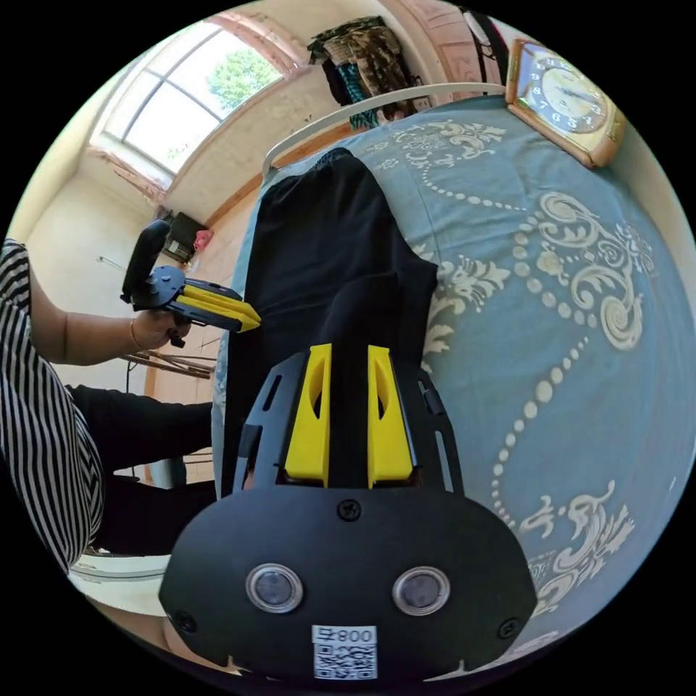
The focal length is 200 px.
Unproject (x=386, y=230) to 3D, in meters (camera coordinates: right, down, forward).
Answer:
(0.037, -0.126, 0.183)

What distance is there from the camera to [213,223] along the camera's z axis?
6.146ft

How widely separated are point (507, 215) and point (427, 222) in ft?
0.29

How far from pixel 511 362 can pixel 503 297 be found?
2.07 inches

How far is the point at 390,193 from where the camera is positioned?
0.680 feet

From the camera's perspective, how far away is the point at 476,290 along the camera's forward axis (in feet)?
0.47

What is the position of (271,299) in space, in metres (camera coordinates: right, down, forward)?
(-0.096, -0.067, 0.235)

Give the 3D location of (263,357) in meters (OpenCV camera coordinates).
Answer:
(-0.097, 0.005, 0.217)

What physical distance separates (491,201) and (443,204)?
5.5cm

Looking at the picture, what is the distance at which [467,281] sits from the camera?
0.484 feet

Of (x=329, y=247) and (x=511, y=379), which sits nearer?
(x=511, y=379)

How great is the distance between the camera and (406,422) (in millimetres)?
74

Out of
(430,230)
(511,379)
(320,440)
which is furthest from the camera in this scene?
(430,230)

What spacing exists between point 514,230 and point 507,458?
0.649 feet

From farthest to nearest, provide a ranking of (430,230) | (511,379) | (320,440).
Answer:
(430,230) > (511,379) > (320,440)

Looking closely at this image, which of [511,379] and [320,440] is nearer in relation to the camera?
[320,440]

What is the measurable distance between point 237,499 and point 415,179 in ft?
1.07

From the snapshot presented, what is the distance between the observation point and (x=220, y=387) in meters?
0.25

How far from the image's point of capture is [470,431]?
0.409 feet

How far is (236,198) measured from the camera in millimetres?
1599

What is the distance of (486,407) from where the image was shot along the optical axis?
12.3 centimetres

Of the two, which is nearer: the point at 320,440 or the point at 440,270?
the point at 320,440

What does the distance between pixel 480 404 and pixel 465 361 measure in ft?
0.11
